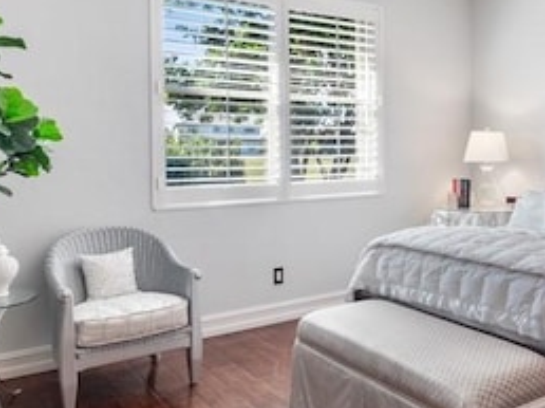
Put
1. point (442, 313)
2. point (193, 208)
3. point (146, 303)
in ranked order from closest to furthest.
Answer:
point (442, 313)
point (146, 303)
point (193, 208)

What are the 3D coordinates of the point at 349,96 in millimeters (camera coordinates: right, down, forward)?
(637, -866, 4723)

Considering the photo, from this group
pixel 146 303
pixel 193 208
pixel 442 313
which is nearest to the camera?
pixel 442 313

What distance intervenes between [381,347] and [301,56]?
266cm

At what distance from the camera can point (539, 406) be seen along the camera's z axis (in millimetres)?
2113

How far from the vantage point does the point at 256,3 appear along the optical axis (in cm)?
426

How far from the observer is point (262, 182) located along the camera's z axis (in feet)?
14.5

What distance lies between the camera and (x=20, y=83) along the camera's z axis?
3655mm

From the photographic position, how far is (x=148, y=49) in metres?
3.95

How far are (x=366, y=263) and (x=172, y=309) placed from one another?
1044mm

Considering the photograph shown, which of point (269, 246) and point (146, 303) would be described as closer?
point (146, 303)

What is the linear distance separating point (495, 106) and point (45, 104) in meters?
3.55

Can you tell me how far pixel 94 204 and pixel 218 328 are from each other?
46.5 inches

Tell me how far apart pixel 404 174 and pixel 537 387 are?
3.06m

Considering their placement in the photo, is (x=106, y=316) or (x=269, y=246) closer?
(x=106, y=316)

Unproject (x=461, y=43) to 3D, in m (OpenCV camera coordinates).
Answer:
(1.75, -1.48, 5.23)

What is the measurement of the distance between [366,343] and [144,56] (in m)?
2.41

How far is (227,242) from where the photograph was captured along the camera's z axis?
431cm

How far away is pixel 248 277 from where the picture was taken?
4.41 metres

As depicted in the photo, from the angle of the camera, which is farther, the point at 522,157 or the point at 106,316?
the point at 522,157

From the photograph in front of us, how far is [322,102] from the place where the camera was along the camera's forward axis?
15.1 feet

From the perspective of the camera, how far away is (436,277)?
9.12 ft

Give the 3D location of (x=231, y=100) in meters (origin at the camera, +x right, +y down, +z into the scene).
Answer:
(-0.25, -0.73, 4.23)
